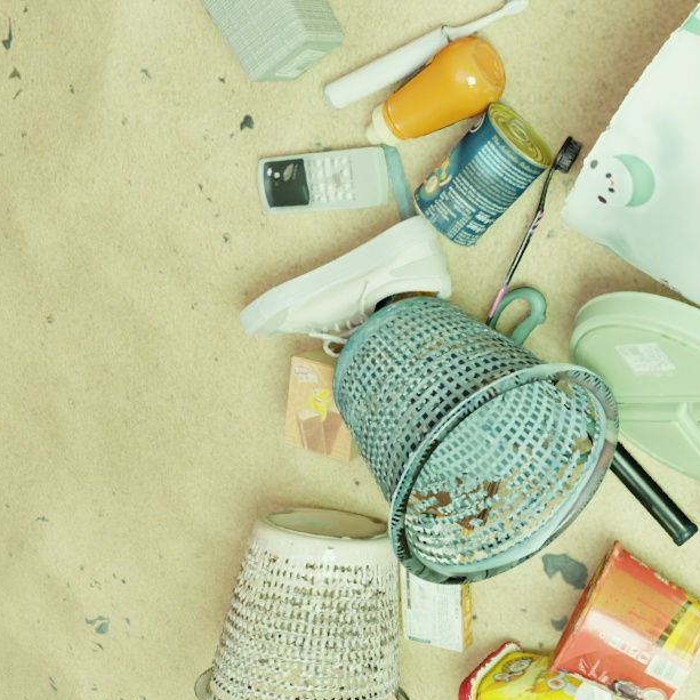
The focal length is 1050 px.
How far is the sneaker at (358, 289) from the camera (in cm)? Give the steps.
Opposite edges: (247, 333), (441, 248)
Real span across the view ≈ 20.9 cm
Span in the image = √((441 − 247)² + (333 − 248)²) = 212 px
Distance from the camera = focal length × real span / span in the image = 1050 × 20.9 / 212 = 103.5 cm
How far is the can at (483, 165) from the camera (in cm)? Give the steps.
Opposite edges: (529, 125), (433, 225)
Real span across the view ≈ 12.6 cm
Span in the image = √((529 − 433)² + (225 − 125)²) = 139 px
Distance from the camera = focal length × real span / span in the image = 1050 × 12.6 / 139 = 95.2 cm
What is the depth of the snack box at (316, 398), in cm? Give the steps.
Opposite edges: (315, 348), (341, 461)
Real span across the view ≈ 11.8 cm
Span in the image = √((341 − 315)² + (461 − 348)²) = 116 px
Distance from the camera = focal length × real span / span in the image = 1050 × 11.8 / 116 = 106.8 cm
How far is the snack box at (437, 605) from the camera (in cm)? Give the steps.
Opposite edges: (403, 569), (467, 648)
Real span across the view ≈ 10.8 cm
Span in the image = √((467 − 403)² + (648 − 569)²) = 102 px
Distance from the camera = focal length × real span / span in the image = 1050 × 10.8 / 102 = 111.2 cm
